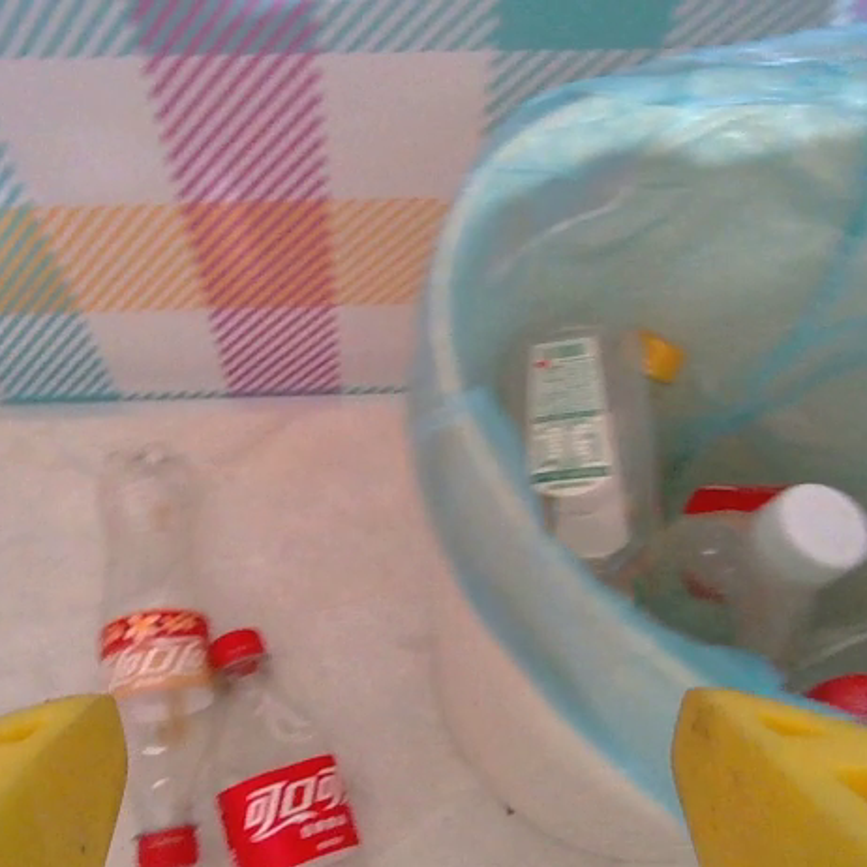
The white cap at (813, 533) is the target. Does the red cap at (171, 849) need to go farther from the camera or closer to it to reach it? Answer with one word.
Closer
Which way along the image's horizontal axis does the white cap at (813, 533) need to go to meet the red cap at (171, 849)? Reply with left or right.
Left
Is the white label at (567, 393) found to the left or right of the white cap at (813, 533) in this wrist-cam image?
Left
